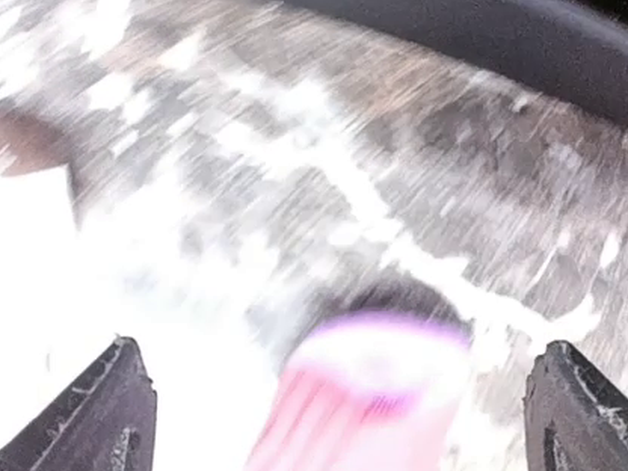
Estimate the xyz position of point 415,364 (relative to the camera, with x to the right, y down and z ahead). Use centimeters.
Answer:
(3.8, 4.9, 18.9)

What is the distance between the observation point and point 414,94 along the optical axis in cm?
19.4

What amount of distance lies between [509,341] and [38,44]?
236mm

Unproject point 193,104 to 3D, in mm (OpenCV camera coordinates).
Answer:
(-47, -50, 192)

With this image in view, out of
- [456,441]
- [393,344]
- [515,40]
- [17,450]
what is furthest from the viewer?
[456,441]

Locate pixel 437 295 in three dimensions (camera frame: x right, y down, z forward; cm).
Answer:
(4.9, 2.4, 20.2)

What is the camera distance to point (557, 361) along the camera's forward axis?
0.070 metres

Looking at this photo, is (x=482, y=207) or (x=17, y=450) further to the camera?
(x=482, y=207)

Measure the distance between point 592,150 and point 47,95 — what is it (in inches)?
9.12

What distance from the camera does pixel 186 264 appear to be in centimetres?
19.9

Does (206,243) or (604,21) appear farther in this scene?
(206,243)

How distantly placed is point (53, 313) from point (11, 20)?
0.421ft

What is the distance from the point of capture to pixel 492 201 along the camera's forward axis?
0.198 meters

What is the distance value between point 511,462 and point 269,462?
0.108 meters

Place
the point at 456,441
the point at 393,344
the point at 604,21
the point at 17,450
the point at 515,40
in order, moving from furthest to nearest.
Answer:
the point at 456,441
the point at 393,344
the point at 515,40
the point at 604,21
the point at 17,450

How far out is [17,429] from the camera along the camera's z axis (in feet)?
0.667

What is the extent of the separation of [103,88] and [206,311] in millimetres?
98

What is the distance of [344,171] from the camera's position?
19.6 cm

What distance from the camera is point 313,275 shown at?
200 millimetres

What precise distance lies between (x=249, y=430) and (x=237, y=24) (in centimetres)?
16.5

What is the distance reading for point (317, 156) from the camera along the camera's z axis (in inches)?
7.69

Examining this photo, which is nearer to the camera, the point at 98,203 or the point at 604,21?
the point at 604,21

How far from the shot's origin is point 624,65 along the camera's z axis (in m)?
0.126
